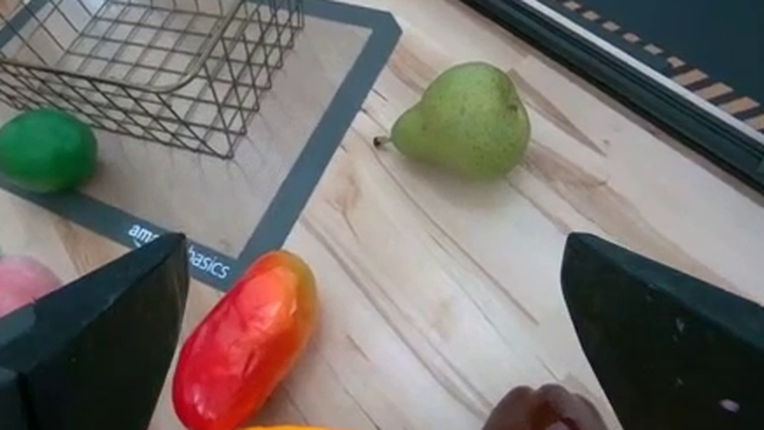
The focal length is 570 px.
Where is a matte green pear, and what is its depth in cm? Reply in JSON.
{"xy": [461, 132], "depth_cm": 37.6}
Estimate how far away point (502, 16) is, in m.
0.49
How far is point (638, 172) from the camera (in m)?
0.40
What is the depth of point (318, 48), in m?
0.52
